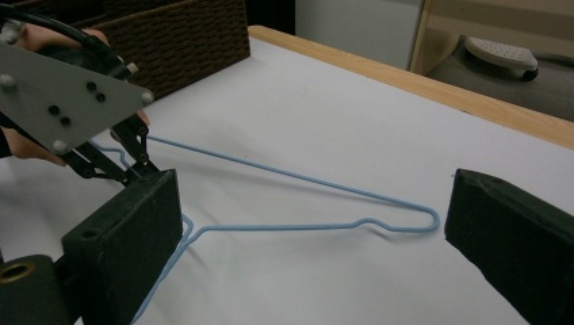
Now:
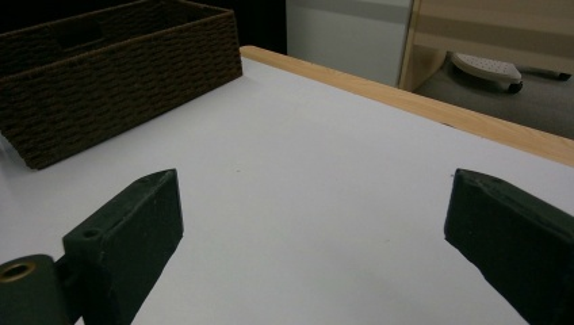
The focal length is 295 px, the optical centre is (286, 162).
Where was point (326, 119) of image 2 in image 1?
[338, 104]
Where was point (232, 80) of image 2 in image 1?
[239, 61]
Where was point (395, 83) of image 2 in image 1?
[406, 67]
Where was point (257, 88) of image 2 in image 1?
[266, 70]
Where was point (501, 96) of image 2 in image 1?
[514, 84]
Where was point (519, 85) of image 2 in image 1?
[534, 73]
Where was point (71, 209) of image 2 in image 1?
[73, 192]
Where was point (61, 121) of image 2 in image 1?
hidden
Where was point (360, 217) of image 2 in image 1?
[374, 208]
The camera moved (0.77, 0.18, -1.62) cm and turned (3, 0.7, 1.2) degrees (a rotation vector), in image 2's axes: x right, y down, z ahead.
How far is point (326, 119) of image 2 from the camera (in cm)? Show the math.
Match in image 1: (338, 104)
Lens distortion: small
With the camera's turn undone = (338, 104) rotated by (-3, -0.7, -1.2) degrees = (333, 119)
Shift in x = 333 - 326 = 7 px, too small to triangulate
Depth by eye ~ 44.3 cm
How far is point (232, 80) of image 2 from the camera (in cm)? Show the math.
Match in image 1: (239, 61)
Lens distortion: small
With the camera's turn undone = (239, 61) rotated by (-3, -0.7, -1.2) degrees = (234, 79)
Shift in x = 234 - 232 = 2 px, too small to triangulate
Depth by eye ~ 56.8 cm
